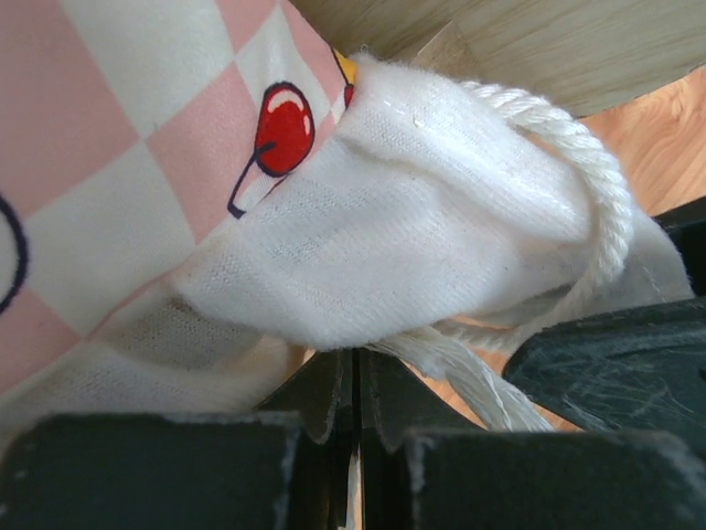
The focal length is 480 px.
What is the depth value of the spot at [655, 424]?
3.5 in.

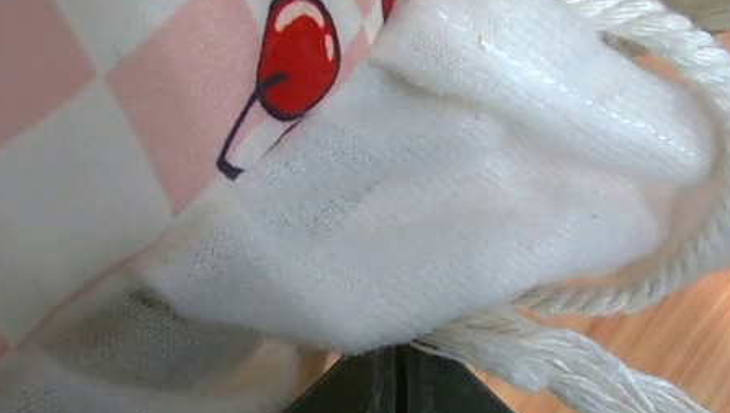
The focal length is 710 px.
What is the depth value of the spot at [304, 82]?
2.7 in.

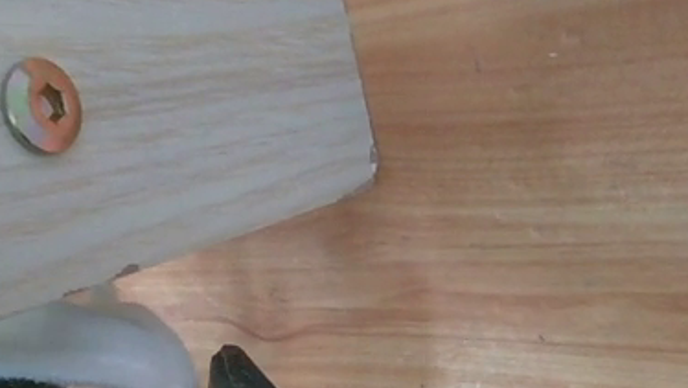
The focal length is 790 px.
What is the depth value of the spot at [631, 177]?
6.4 in.

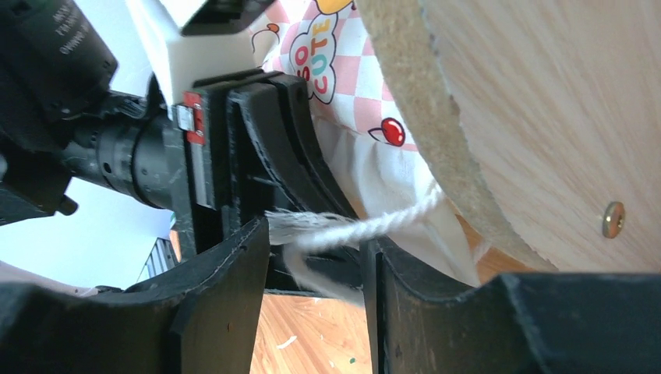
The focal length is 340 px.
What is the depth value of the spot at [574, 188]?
3.4 in.

